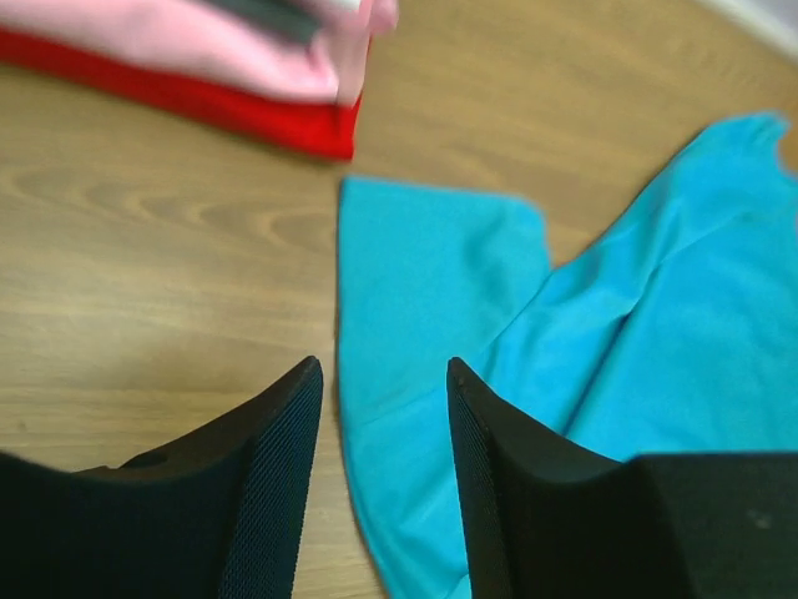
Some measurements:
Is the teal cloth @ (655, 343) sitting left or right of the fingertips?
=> Hmm, right.
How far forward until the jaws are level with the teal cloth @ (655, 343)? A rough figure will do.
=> The teal cloth @ (655, 343): 146 mm.
